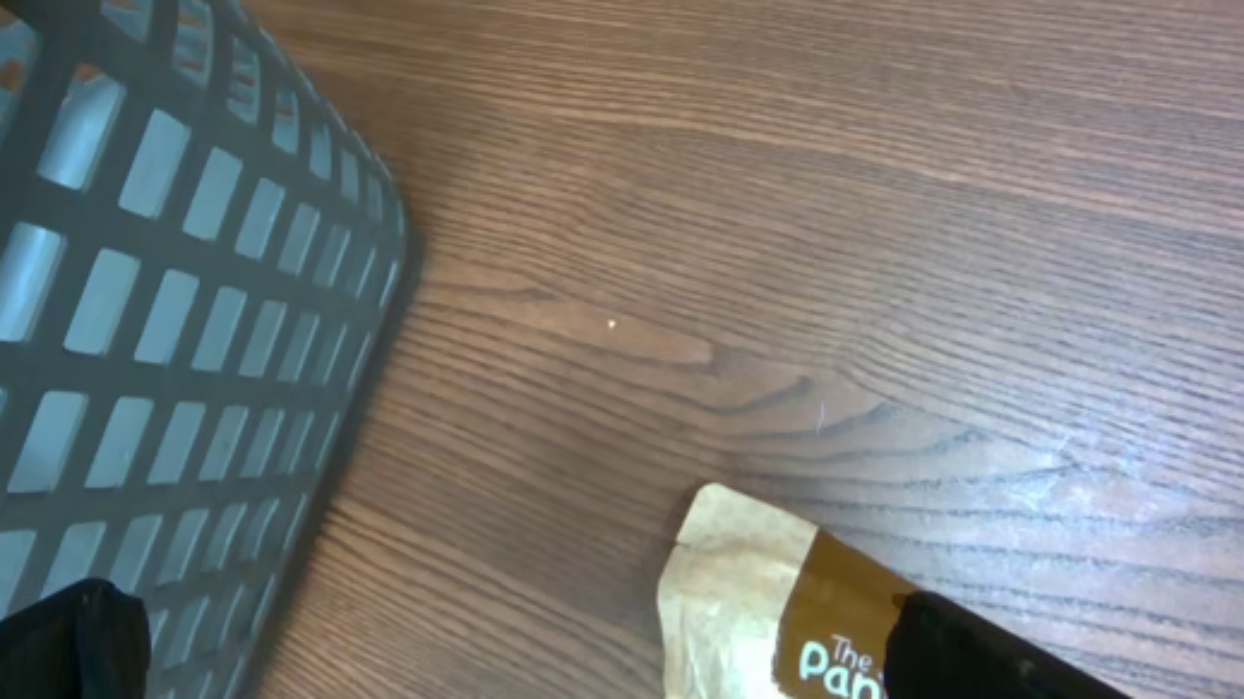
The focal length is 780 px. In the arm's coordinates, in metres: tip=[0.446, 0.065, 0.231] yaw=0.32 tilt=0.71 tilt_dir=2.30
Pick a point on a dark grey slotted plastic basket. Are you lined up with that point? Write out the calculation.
Dark grey slotted plastic basket: pixel (82, 246)
Spot straight below the gripper: (684, 541)
Gap right in the image ≈ -0.113 m
Gap up in the image ≈ 0.069 m
Image right, in the arm's axes = (cos(yaw), sin(yaw)) = (cos(0.32), sin(0.32)) = (0.949, 0.315)
Image up, in the arm's axes = (-sin(yaw), cos(yaw)) = (-0.315, 0.949)
Move = gap right · image right + gap up · image up = -0.113 · (0.949, 0.315) + 0.069 · (-0.315, 0.949) = (-0.129, 0.030) m
New position = tip + move = (0.446, 0.065) + (-0.129, 0.030) = (0.317, 0.095) m
Length of the move = √((-0.129)² + 0.030²) = 0.132 m
Lined up (within 0.02 m)? 0.132 ≥ 0.02, so no
